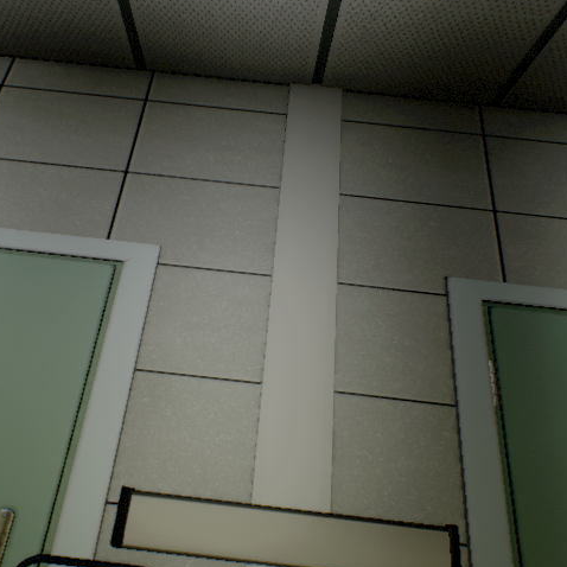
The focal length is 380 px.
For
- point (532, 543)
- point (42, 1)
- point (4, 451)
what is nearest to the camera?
point (4, 451)

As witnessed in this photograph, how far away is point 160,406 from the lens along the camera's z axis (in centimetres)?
149

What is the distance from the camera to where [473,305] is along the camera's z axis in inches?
70.0

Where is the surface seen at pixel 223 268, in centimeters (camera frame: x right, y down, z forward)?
(-28, -7, 174)

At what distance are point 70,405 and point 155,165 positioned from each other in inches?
47.5

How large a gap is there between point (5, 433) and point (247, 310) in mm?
1061

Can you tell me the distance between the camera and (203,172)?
1927 millimetres

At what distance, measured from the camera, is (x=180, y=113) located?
6.74ft

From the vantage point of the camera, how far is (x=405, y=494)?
1.49 metres

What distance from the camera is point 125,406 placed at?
1447mm

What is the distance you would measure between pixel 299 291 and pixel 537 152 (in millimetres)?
1575

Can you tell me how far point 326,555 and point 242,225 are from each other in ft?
4.51

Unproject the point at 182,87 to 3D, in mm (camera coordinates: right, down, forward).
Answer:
(-585, -1116, 2123)

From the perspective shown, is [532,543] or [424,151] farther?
[424,151]

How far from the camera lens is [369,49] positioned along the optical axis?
1974 mm

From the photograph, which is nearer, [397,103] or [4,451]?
[4,451]

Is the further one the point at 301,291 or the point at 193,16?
the point at 193,16

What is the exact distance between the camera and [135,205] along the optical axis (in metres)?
1.81

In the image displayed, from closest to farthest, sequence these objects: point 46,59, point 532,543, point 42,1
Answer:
point 532,543 < point 42,1 < point 46,59

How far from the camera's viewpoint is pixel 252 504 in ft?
4.49

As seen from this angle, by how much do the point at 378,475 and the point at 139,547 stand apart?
0.91 meters

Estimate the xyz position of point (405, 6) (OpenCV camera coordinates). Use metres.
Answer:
(0.54, -1.25, 1.78)

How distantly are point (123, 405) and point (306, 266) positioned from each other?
98 centimetres
